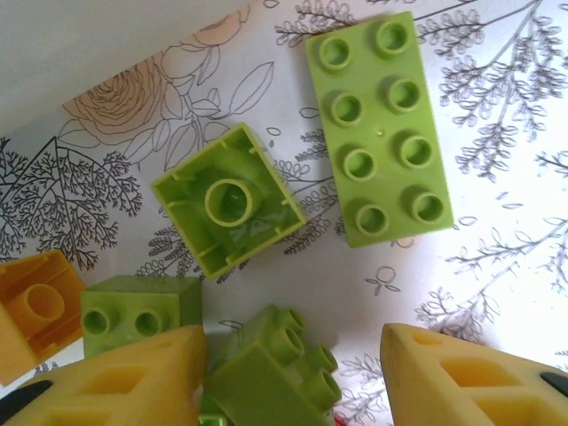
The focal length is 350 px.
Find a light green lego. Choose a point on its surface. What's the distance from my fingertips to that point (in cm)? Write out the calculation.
Where the fingertips would meet: pixel (293, 340), depth ≈ 9.4 cm
Light green lego: pixel (366, 66), depth ≈ 9.8 cm
Ahead = object depth - fingertip depth = 9.8 - 9.4 = 0.4 cm
Right of the fingertips ≈ 2.1 cm
Down from the fingertips ≈ -7.6 cm
Distance = √(ahead² + right² + down²) = √(0.4² + 2.1² + (-7.6)²) = 7.9 cm
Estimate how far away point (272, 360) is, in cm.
8.8
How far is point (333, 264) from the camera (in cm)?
11.4
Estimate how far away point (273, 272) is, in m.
0.117
